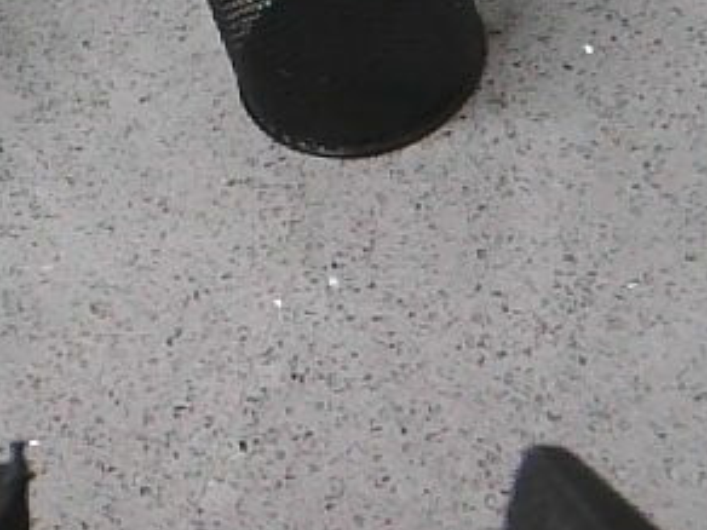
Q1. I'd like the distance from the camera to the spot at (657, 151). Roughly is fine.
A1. It's 14 in away.

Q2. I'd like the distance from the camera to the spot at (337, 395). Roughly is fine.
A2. It's 13 in away.

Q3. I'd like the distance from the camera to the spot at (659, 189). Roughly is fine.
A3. It's 14 in away.

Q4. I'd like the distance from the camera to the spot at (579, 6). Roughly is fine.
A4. It's 15 in away.

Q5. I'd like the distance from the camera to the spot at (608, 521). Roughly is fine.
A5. It's 4 in away.

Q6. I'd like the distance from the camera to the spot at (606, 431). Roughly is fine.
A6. It's 12 in away.

